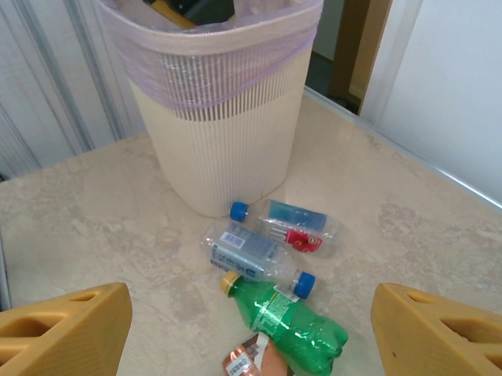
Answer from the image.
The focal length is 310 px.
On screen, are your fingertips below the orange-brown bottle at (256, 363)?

no

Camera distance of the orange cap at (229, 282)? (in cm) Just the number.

38.7

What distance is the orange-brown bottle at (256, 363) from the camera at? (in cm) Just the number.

30.7

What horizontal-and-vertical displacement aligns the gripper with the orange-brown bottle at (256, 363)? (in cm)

0.5 to the right, 22.4 down

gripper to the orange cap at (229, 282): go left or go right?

left

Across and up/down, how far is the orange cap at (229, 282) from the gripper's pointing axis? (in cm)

2.8 to the left, 20.9 down

